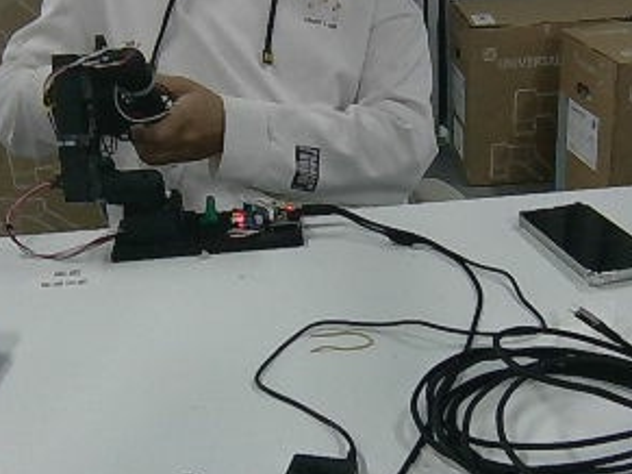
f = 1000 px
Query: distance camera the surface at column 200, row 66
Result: 1.35 meters.
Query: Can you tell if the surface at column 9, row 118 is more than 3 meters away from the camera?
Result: No.
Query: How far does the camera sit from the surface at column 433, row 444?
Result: 0.71 meters.
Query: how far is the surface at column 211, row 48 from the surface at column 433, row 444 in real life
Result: 0.78 meters.
